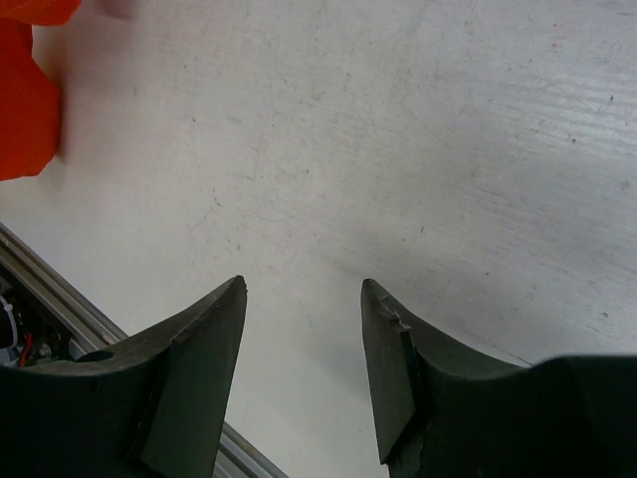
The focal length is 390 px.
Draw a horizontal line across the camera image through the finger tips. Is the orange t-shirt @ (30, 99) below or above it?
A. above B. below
A.
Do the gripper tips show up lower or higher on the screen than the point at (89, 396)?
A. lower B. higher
B.
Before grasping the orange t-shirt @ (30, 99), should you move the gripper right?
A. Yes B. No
B.
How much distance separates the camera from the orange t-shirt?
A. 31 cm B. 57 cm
A.
